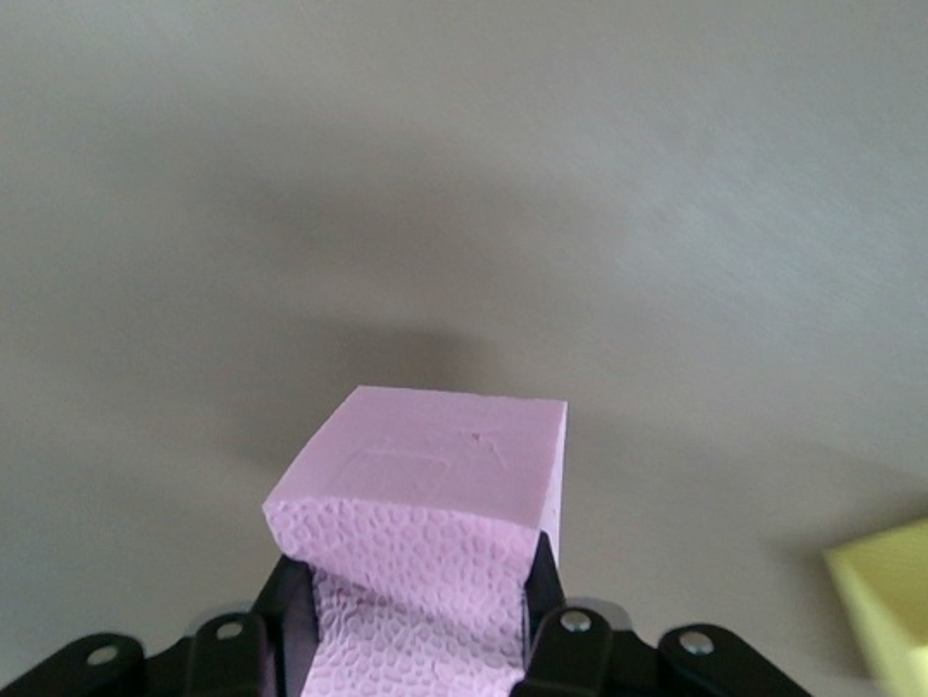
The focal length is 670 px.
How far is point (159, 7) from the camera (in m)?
0.25
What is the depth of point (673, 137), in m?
0.23
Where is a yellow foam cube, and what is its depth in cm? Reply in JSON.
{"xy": [925, 587], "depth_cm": 22.6}
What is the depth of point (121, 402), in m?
0.28
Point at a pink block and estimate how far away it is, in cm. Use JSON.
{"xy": [414, 504], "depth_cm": 13.4}
